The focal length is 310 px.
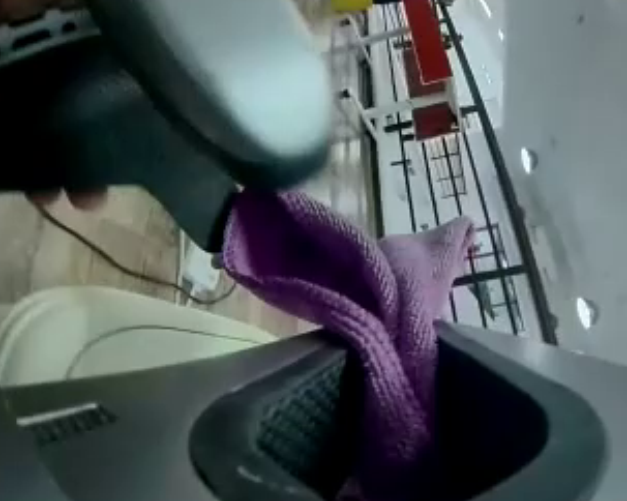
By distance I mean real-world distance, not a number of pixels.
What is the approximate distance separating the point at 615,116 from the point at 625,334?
342.4 centimetres

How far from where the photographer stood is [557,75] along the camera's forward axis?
3.34 m

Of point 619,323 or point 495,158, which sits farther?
point 619,323

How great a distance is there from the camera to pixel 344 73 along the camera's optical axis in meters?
2.01

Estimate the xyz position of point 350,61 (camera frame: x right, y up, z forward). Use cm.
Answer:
(23.8, 150.4, 220.8)

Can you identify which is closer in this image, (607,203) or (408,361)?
(408,361)

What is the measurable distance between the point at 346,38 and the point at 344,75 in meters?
0.50

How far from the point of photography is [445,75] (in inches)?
61.07

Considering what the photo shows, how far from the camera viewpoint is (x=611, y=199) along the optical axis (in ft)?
11.11

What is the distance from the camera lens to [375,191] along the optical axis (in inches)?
87.68

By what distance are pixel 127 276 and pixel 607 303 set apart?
20.089 feet

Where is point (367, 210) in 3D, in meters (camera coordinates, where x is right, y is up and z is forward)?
(0.345, 0.257, 2.023)

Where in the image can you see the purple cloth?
[356, 280]

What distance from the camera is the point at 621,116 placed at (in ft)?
8.53

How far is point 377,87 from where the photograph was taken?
254.3cm

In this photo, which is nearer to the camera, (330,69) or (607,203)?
(330,69)

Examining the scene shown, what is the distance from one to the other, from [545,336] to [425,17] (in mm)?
2336

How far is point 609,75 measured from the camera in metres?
2.49
